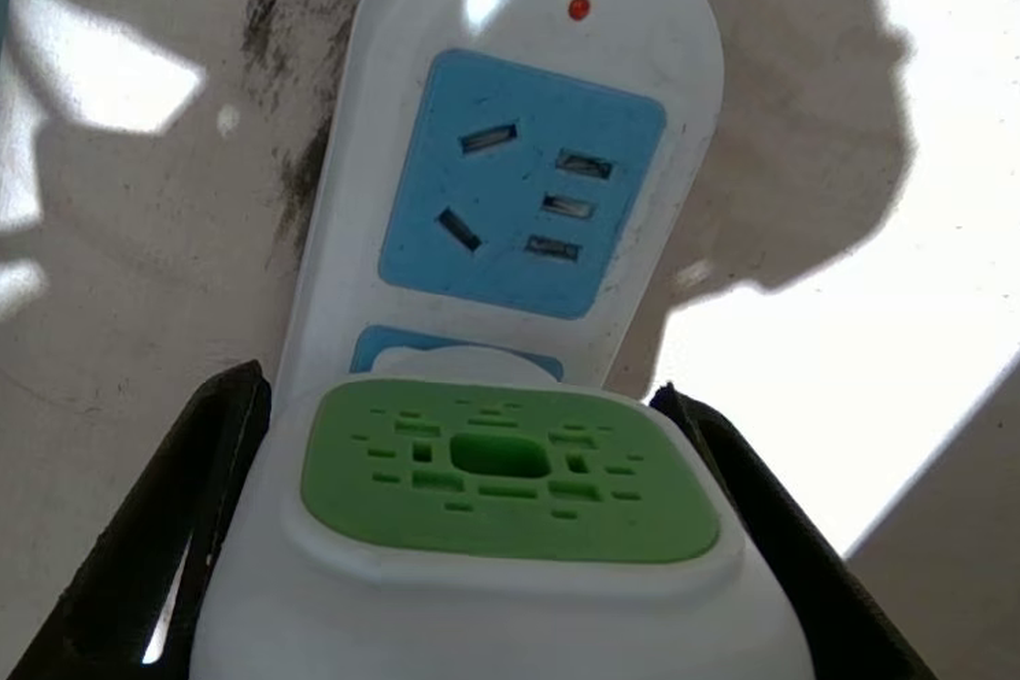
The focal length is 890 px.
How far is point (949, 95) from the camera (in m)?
0.15
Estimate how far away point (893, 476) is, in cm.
20.1
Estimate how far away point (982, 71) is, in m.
0.15
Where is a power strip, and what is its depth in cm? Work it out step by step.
Pixel: (529, 96)
Opposite edges: (331, 142), (675, 218)
Apparent span = sqrt((675 - 331)^2 + (218 - 142)^2) = 352 px
Actual span: about 5.1 cm
Distance from the camera = focal length * actual span / apparent span = 890 * 5.1 / 352 = 12.9 cm
